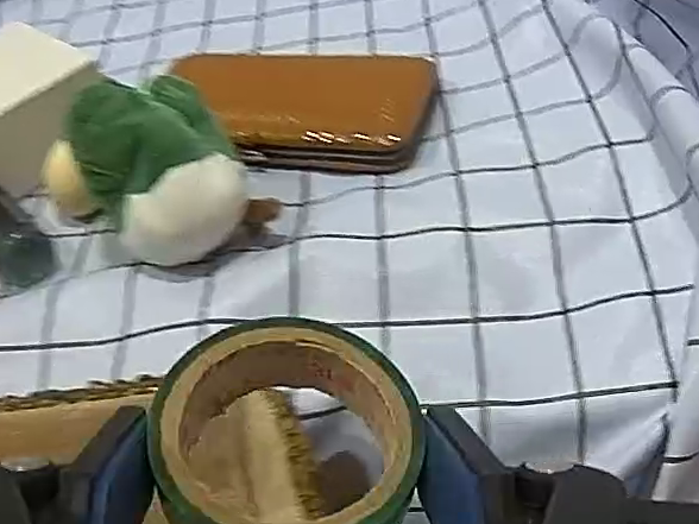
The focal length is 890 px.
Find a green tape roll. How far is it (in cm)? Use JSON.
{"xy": [270, 353], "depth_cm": 14.0}
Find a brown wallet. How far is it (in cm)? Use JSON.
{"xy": [290, 112], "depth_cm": 43.6}
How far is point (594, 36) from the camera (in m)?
0.415
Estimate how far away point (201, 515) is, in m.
0.117
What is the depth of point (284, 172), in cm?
42.9
